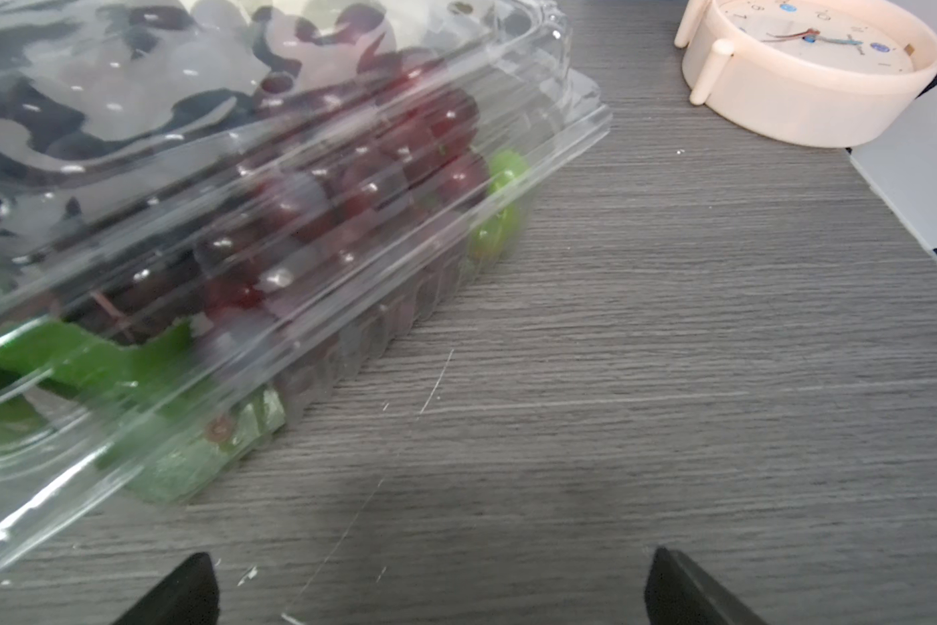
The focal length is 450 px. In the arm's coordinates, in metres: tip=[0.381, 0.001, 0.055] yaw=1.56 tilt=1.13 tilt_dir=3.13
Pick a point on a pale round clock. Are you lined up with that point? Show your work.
Pale round clock: at (808, 57)
Going straight down, the gripper lands at: (444, 603)
Offset right in the image ≈ 0.202 m
Offset up in the image ≈ 0.246 m
Image right, in the arm's axes = (cos(yaw), sin(yaw)) = (cos(1.56), sin(1.56)) = (0.011, 1.000)
Image up, in the arm's axes = (-sin(yaw), cos(yaw)) = (-1.000, 0.011)
Move = offset right × image right + offset up × image up = 0.202 × (0.011, 1.000) + 0.246 × (-1.000, 0.011) = (-0.244, 0.205) m
Goal = tip + move = (0.381, 0.001) + (-0.244, 0.205) = (0.137, 0.206) m
Distance to move = √((-0.244)² + 0.205²) = 0.319 m
Lined up (within 0.02 m)? 0.319 ≥ 0.02, so no
